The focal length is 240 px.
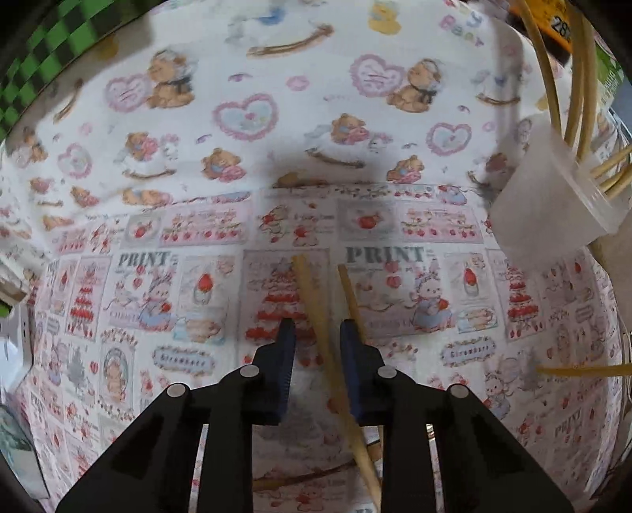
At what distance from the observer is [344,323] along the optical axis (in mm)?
117

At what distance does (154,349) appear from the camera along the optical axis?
4.76 inches

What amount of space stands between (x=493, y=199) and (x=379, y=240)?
0.13 m

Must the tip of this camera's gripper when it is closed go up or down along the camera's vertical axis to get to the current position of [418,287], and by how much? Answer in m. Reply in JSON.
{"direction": "up", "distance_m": 0.020}

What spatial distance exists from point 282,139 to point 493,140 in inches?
6.01

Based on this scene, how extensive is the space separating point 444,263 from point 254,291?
12.3 centimetres

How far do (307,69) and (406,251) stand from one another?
12.2 cm

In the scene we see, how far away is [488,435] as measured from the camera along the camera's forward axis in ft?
0.14

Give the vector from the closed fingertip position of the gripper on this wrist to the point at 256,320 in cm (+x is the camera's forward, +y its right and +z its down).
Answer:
(0.0, -3.2, -0.3)

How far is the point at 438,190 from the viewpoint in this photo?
0.17 m

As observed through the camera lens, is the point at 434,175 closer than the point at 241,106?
No

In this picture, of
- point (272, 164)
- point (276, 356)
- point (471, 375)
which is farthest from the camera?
point (272, 164)

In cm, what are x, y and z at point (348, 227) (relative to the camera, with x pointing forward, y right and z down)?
(15.7, 2.3, -2.4)

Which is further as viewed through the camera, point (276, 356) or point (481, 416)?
point (276, 356)

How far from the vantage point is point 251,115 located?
112 millimetres

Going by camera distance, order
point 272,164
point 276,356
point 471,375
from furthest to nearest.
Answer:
point 272,164 → point 471,375 → point 276,356

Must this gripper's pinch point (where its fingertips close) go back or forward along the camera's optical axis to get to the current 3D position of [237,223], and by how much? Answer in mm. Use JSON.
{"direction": "forward", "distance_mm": 28}

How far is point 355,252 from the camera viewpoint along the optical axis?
14.9cm

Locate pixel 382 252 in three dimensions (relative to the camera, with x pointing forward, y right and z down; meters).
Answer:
(0.149, 0.043, -0.007)

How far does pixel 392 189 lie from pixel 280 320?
0.12 m

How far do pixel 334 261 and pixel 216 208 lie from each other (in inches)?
3.69

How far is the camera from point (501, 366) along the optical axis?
4.48 inches

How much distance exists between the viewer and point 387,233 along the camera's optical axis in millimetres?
155

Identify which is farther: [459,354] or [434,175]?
[434,175]

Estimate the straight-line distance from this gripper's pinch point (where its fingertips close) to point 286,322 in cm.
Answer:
2.0

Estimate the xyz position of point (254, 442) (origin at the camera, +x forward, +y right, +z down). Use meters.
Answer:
(0.101, -0.032, 0.096)

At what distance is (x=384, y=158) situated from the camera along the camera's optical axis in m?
0.15
